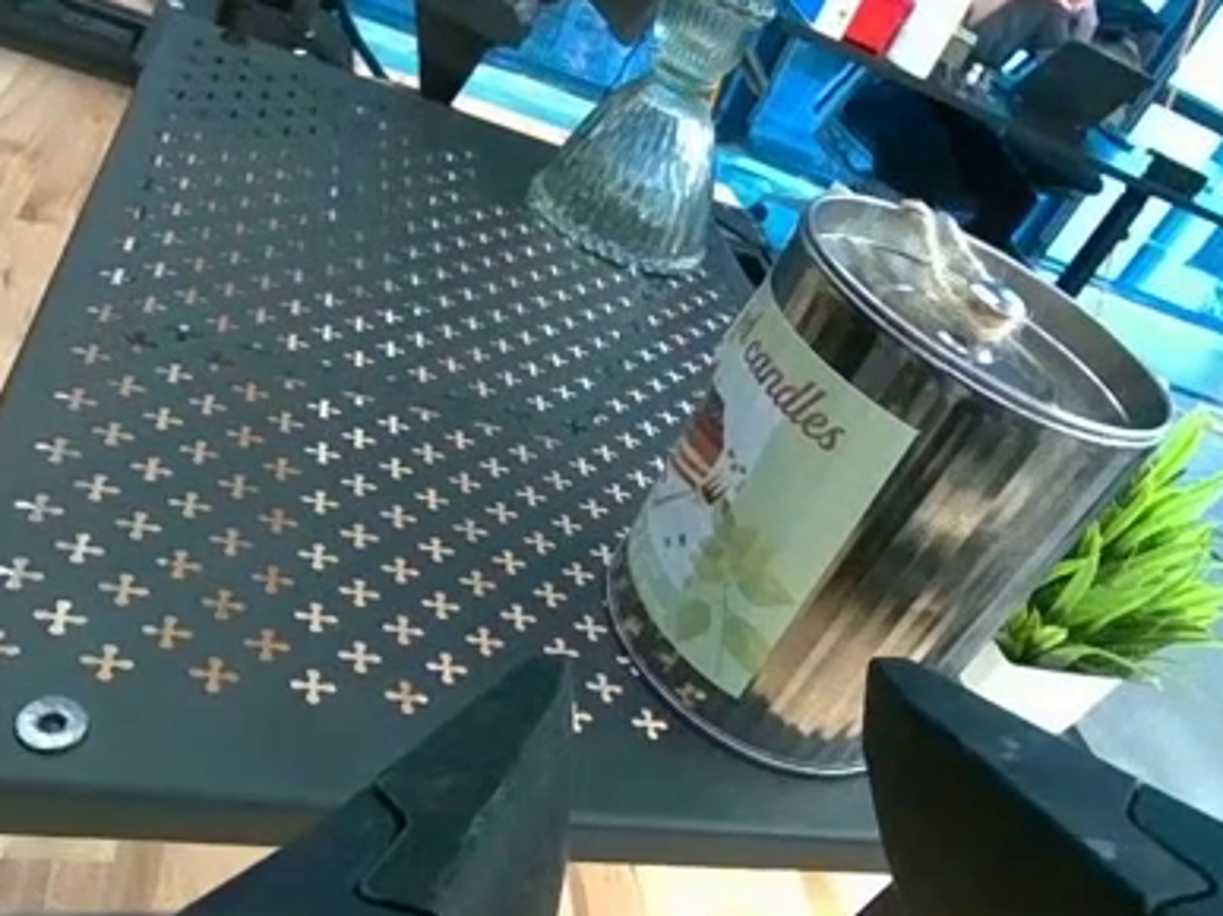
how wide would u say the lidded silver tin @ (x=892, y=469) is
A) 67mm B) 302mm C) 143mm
A)
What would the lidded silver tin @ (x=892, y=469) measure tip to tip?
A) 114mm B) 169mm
A)
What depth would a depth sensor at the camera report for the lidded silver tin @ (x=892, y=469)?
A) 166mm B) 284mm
A)
